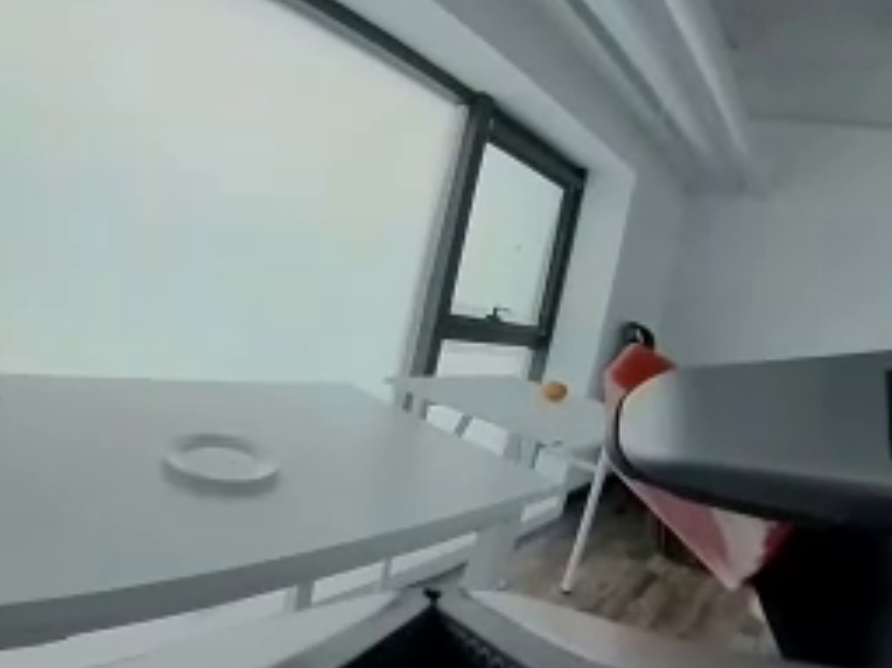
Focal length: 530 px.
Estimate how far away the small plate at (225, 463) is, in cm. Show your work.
Physical size: about 14.4 cm
Opposite edges: (166, 461), (278, 461)
Apparent size = 278 - 166 = 112 px
Distance = focal length * physical size / apparent size = 530 * 14.4 / 112 = 68.1 cm
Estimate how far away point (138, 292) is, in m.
1.21
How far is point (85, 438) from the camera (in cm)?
60.2
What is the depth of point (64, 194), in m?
1.03
